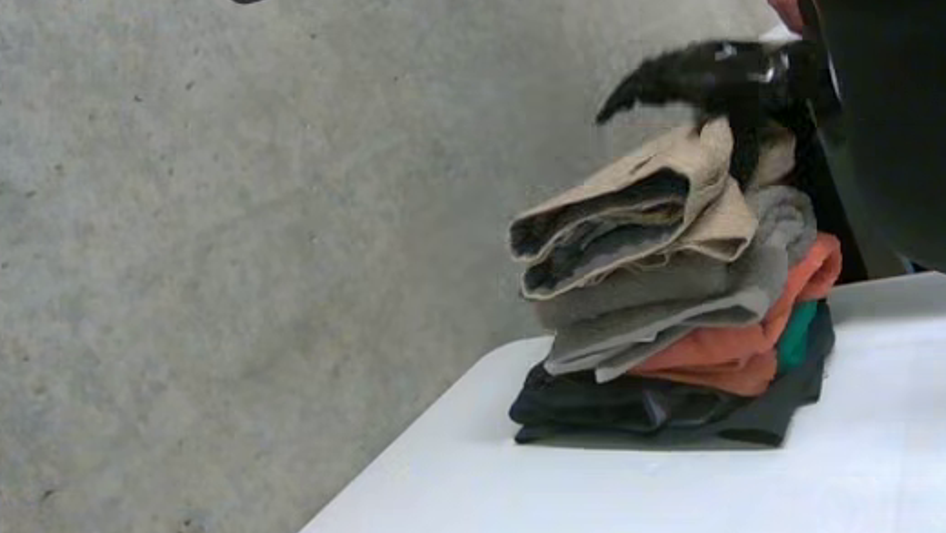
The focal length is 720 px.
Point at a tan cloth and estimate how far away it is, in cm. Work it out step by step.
Pixel: (641, 202)
Edges: (527, 269), (729, 153)
Apparent size = √((729 - 527)² + (269 - 153)²) = 233 px
Real size ≈ 17.8 cm
Distance = focal length × real size / apparent size = 720 × 17.8 / 233 = 55.0 cm
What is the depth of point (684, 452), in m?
0.545
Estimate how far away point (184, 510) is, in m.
0.618
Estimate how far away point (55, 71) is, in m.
0.628
